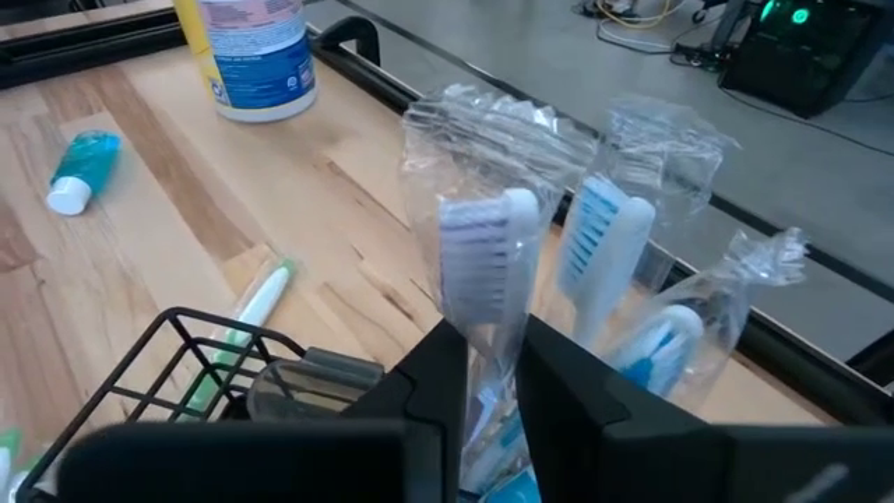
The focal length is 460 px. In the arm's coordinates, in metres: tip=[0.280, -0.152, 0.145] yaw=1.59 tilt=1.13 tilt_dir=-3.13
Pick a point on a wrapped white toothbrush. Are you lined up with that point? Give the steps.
Wrapped white toothbrush: pixel (481, 245)
Where the gripper would land if it went straight down: (491, 330)
Offset right in the image ≈ -0.005 m
Offset up in the image ≈ -0.003 m
Image right, in the arm's axes = (cos(yaw), sin(yaw)) = (cos(1.59), sin(1.59)) = (-0.019, 1.000)
Image up, in the arm's axes = (-sin(yaw), cos(yaw)) = (-1.000, -0.019)
Move = offset right × image right + offset up × image up = -0.005 × (-0.019, 1.000) + (-0.003) × (-1.000, -0.019) = (0.003, -0.005) m
Goal = tip + move = (0.280, -0.152) + (0.003, -0.005) = (0.283, -0.157) m
Length of the move = √(0.003² + (-0.005)²) = 0.006 m
Lined up (within 0.02 m)? 0.006 < 0.02, so yes
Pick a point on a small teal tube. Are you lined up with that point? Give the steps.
Small teal tube: pixel (77, 166)
Where the gripper would land if it went straight down: (491, 330)
Offset right in the image ≈ -0.310 m
Offset up in the image ≈ 0.243 m
Image right, in the arm's axes = (cos(yaw), sin(yaw)) = (cos(1.59), sin(1.59)) = (-0.019, 1.000)
Image up, in the arm's axes = (-sin(yaw), cos(yaw)) = (-1.000, -0.019)
Move = offset right × image right + offset up × image up = -0.310 × (-0.019, 1.000) + 0.243 × (-1.000, -0.019) = (-0.237, -0.315) m
Goal = tip + move = (0.280, -0.152) + (-0.237, -0.315) = (0.043, -0.467) m
Length of the move = √((-0.237)² + (-0.315)²) = 0.394 m
Lined up (within 0.02 m)? 0.394 ≥ 0.02, so no
